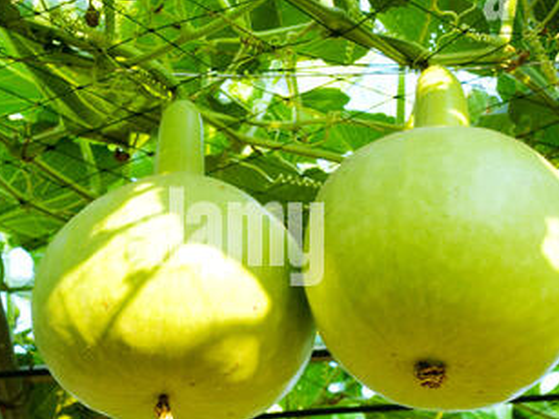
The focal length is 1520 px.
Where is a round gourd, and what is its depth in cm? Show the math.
Location: (448, 261)
Edge pixels: (437, 68), (456, 407)
Size in the image = sqrt((456 - 437)^2 + (407 - 68)^2) = 340 px
Physical size ≈ 28.0 cm
Distance = focal length * physical size / size in the image = 1520 * 28.0 / 340 = 125.2 cm
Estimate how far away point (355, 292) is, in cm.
126.0
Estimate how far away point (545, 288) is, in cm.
125.1
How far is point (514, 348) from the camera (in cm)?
126.9
